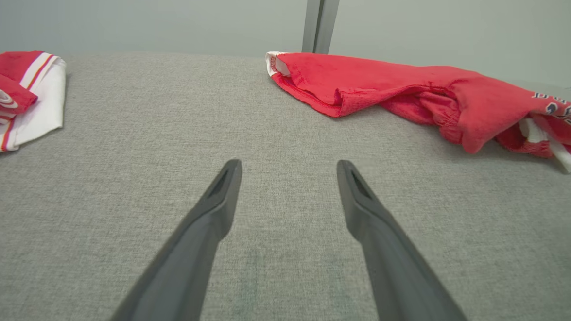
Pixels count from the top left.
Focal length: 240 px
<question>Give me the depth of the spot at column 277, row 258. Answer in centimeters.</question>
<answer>14.6</answer>
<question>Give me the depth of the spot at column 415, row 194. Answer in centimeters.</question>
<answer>18.6</answer>
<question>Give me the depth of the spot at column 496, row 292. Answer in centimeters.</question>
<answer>14.3</answer>
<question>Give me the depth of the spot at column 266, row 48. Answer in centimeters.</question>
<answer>63.4</answer>
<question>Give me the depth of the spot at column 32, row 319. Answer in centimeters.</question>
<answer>11.3</answer>
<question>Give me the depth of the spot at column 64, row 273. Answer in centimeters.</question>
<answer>12.8</answer>
